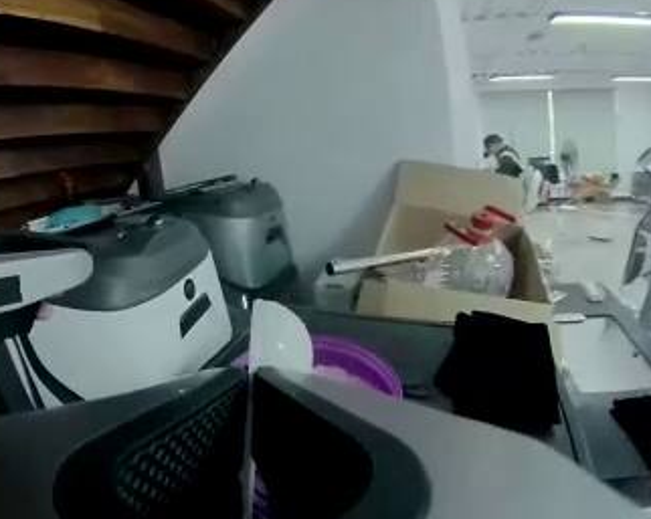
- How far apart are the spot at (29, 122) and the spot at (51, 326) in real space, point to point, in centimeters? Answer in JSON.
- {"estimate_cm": 104}
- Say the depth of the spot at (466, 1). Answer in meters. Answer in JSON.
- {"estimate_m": 2.22}
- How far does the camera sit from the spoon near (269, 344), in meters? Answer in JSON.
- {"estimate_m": 0.12}
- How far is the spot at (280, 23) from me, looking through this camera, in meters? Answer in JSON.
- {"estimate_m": 1.20}
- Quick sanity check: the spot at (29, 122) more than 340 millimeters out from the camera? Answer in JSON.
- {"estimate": true}
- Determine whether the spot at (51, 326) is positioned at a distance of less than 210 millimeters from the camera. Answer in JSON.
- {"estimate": false}
